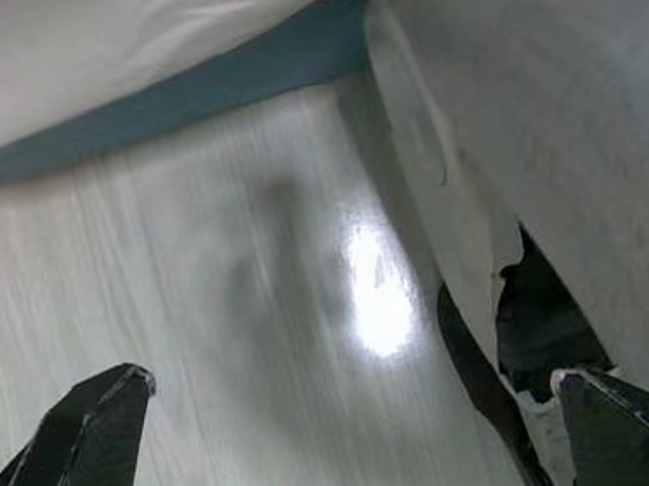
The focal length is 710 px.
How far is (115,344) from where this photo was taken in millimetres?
518

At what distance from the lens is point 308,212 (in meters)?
0.522

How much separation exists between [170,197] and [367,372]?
19.4cm

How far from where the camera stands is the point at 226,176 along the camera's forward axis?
524 mm

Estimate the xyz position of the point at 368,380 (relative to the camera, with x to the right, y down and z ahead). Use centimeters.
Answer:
(3.2, 10.2, 51.9)

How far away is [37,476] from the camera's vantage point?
0.250 ft

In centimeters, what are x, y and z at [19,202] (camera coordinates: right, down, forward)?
(-22.9, -3.0, 52.5)

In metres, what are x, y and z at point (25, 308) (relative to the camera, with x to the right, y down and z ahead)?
(-0.225, 0.049, 0.520)

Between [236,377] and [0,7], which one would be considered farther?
[236,377]

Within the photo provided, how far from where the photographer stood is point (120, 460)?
0.096 m

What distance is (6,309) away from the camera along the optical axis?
0.520m

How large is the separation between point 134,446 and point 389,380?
426mm

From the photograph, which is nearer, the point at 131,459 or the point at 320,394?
the point at 131,459

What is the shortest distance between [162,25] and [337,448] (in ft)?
1.229

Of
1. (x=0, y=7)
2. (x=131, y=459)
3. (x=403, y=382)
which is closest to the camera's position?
(x=131, y=459)

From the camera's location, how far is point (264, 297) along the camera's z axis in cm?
52.0

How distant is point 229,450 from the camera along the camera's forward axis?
1.712ft

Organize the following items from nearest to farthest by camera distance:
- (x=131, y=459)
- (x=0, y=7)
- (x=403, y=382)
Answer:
(x=131, y=459) → (x=0, y=7) → (x=403, y=382)

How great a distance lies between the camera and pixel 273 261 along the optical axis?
520 mm

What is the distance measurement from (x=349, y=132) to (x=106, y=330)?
231 mm

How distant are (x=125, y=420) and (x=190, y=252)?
429 millimetres

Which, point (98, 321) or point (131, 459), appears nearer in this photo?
point (131, 459)
